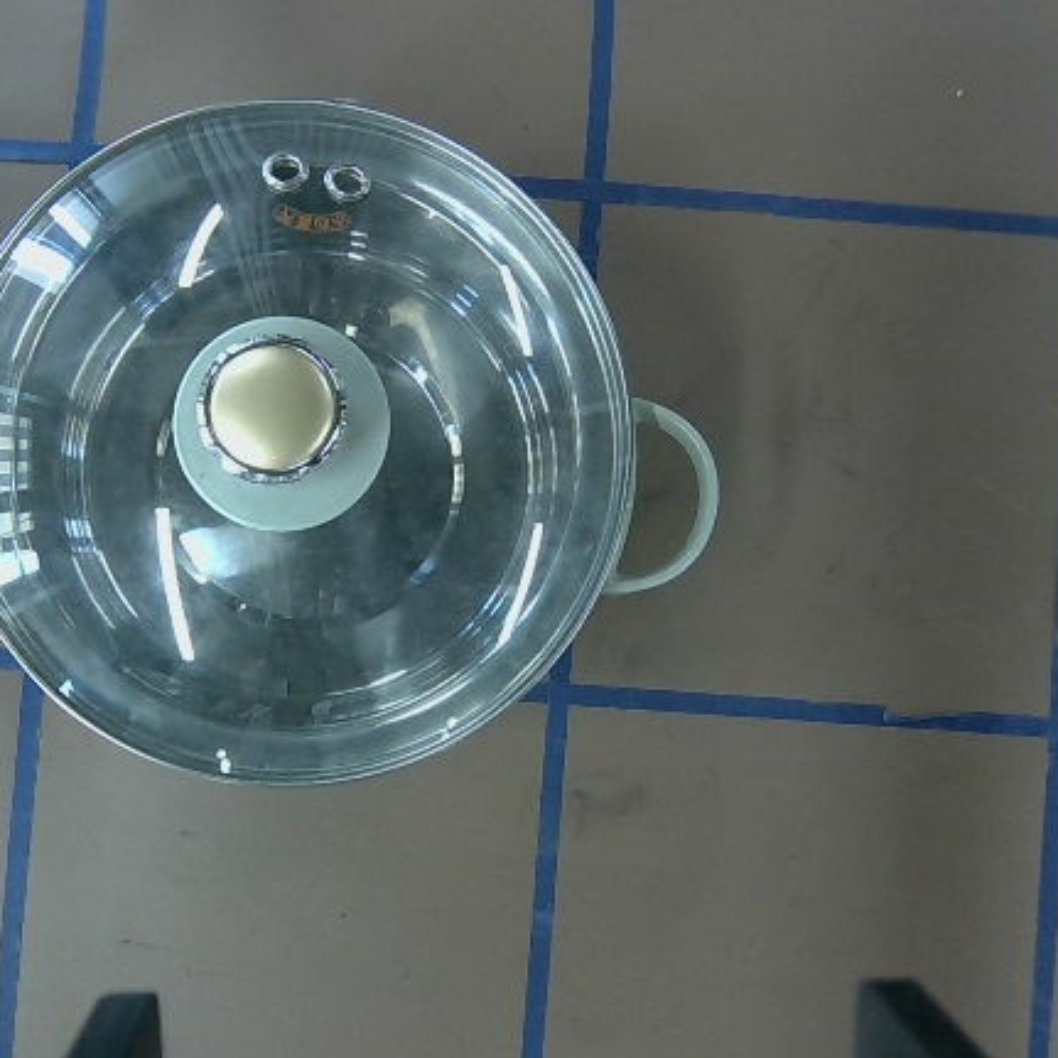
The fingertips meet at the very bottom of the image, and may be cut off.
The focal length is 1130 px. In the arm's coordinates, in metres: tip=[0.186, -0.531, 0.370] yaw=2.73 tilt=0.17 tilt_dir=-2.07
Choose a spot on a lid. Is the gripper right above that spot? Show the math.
Lid: at (288, 435)
Spot straight below the gripper: (435, 778)
Offset right in the picture ≈ -0.046 m
Offset up in the picture ≈ 0.118 m
Picture right, in the arm's axes = (cos(yaw), sin(yaw)) = (cos(2.73), sin(2.73)) = (-0.916, 0.400)
Picture up, in the arm's axes = (-sin(yaw), cos(yaw)) = (-0.400, -0.916)
Move = offset right × picture right + offset up × picture up = -0.046 × (-0.916, 0.400) + 0.118 × (-0.400, -0.916) = (-0.005, -0.126) m
New position = tip + move = (0.186, -0.531) + (-0.005, -0.126) = (0.181, -0.657) m
Distance to move = √((-0.005)² + (-0.126)²) = 0.126 m
Lined up (within 0.02 m)? 0.126 ≥ 0.02, so no
